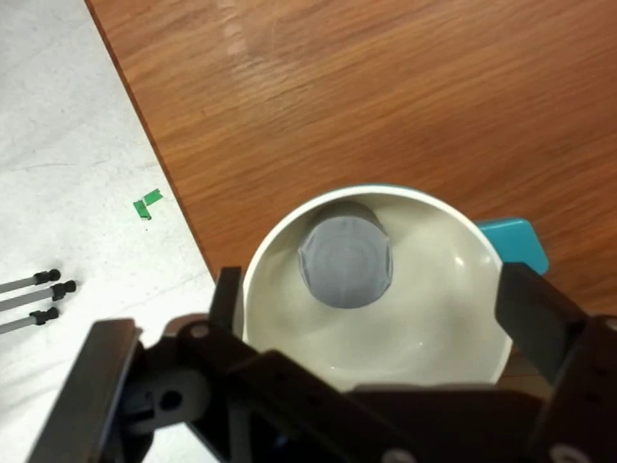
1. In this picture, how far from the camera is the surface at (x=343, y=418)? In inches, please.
About 3 in.
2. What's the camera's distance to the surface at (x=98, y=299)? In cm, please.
About 109 cm.
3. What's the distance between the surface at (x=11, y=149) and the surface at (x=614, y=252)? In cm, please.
About 117 cm.
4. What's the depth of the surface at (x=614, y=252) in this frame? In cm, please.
About 28 cm.
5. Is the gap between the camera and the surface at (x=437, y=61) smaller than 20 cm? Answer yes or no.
No.
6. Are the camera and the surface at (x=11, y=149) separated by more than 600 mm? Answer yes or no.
Yes.
